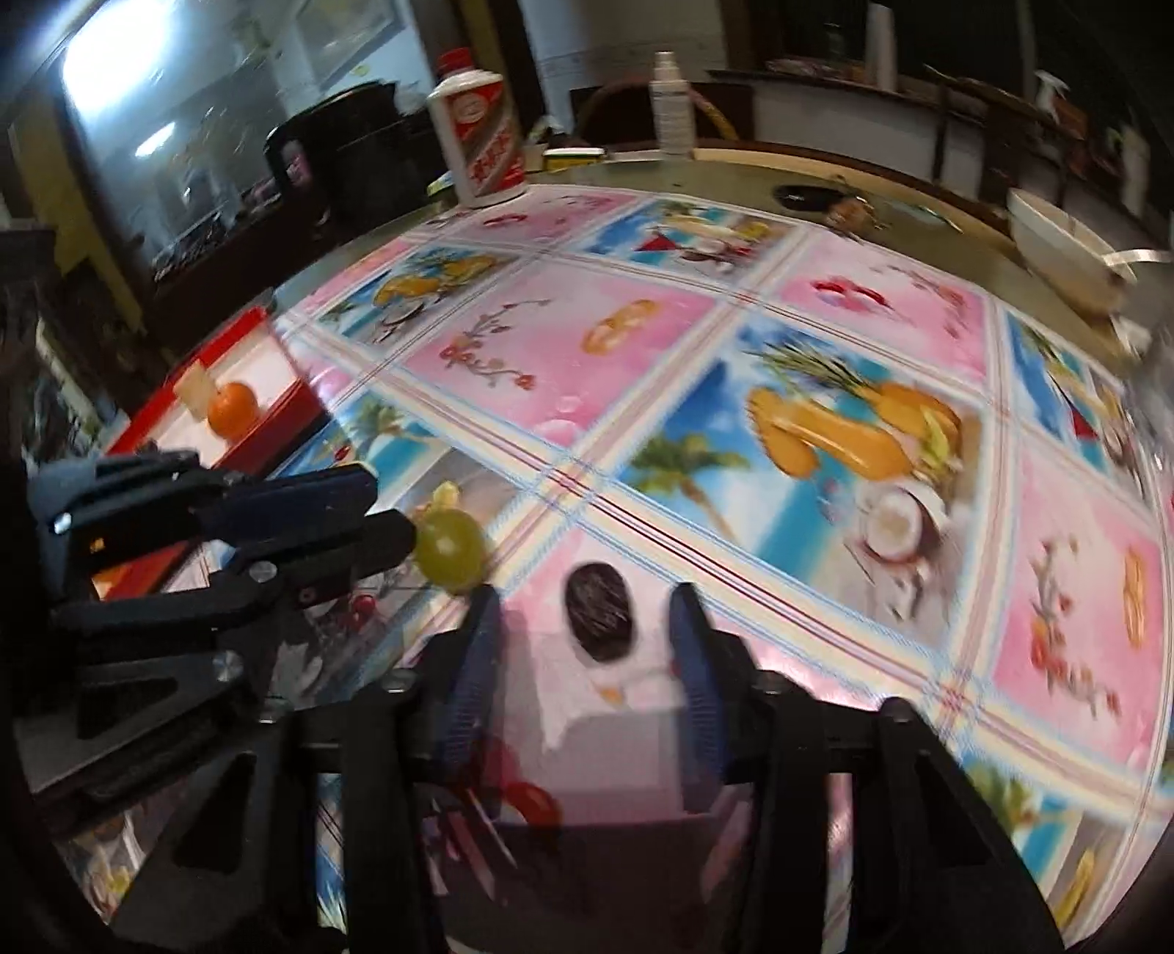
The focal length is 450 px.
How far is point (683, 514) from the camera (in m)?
0.146
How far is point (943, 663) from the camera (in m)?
0.096
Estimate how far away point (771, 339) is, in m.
0.192
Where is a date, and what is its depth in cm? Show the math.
Location: (599, 611)
Edges: (566, 619), (632, 606)
Size in pixels = √((632 - 566)² + (619 - 606)²) = 67 px
True size ≈ 1.8 cm
Depth = focal length · true size / size in pixels = 450 · 1.8 / 67 = 12.1 cm
